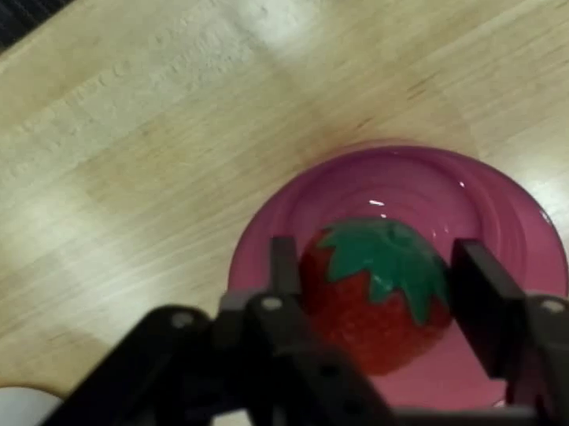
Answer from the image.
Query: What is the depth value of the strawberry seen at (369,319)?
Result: 14.8 cm
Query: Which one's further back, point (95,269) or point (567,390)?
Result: point (95,269)
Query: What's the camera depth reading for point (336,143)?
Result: 23.0 cm
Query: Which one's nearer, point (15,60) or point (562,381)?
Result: point (562,381)
